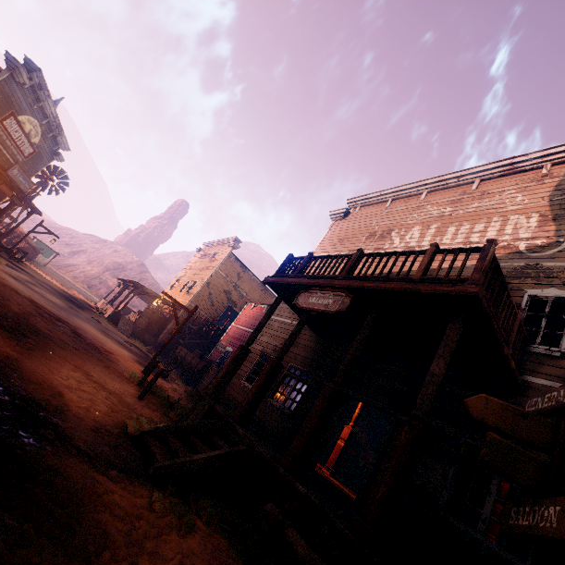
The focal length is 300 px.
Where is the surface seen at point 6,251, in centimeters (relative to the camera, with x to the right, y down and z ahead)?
(-1939, -219, 2088)

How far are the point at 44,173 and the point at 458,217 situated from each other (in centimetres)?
3272

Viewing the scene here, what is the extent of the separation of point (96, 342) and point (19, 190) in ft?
49.5

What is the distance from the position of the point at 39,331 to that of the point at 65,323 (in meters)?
3.88

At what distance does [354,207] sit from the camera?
16.0 metres

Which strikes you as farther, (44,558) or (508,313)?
(508,313)

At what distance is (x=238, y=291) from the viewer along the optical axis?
95.4 ft

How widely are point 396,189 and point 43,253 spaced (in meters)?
41.6

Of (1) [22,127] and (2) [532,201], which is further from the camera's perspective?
(1) [22,127]

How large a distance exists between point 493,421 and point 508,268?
23.3 ft

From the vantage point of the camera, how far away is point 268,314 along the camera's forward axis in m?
8.99

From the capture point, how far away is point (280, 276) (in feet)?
28.8

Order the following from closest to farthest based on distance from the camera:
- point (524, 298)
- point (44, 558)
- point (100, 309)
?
point (44, 558) < point (524, 298) < point (100, 309)

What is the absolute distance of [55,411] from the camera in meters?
4.18

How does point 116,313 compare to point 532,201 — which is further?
point 116,313

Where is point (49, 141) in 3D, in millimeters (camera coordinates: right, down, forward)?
(-16813, -10117, 21605)

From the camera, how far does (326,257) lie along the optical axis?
8.23 m

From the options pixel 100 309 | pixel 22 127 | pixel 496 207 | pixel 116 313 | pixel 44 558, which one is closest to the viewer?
pixel 44 558

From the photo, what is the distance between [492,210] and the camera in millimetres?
9764

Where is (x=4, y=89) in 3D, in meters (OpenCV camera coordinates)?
(-14.28, -9.90, 15.42)

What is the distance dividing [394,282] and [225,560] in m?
4.88

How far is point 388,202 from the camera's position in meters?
14.1

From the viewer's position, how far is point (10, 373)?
438 centimetres
